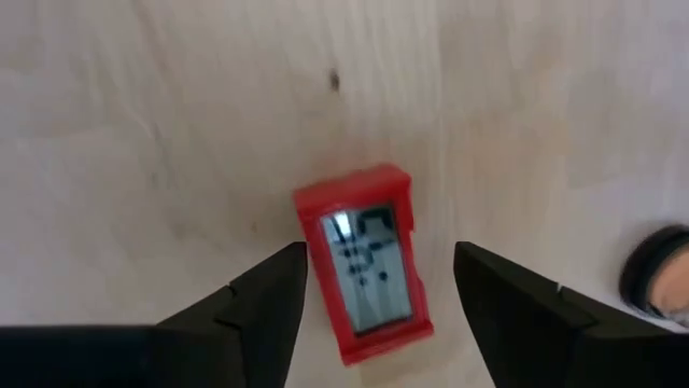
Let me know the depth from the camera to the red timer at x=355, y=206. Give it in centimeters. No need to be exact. 11 cm
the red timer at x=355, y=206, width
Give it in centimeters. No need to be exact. 3 cm
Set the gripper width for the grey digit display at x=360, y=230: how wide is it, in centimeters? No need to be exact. 2 cm
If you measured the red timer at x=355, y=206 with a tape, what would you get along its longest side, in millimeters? 62 mm
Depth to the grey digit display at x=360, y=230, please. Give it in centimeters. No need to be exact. 11 cm
